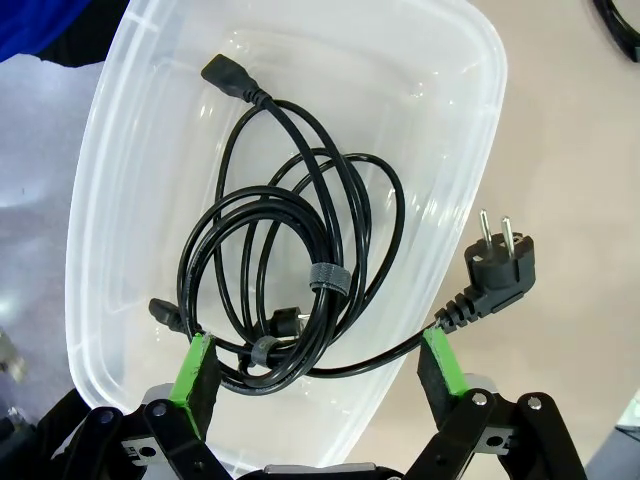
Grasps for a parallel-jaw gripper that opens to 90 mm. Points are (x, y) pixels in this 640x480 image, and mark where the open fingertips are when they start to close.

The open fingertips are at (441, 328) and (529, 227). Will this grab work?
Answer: Yes

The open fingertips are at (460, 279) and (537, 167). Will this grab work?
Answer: No

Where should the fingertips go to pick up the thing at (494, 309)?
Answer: [[419, 319], [530, 220]]

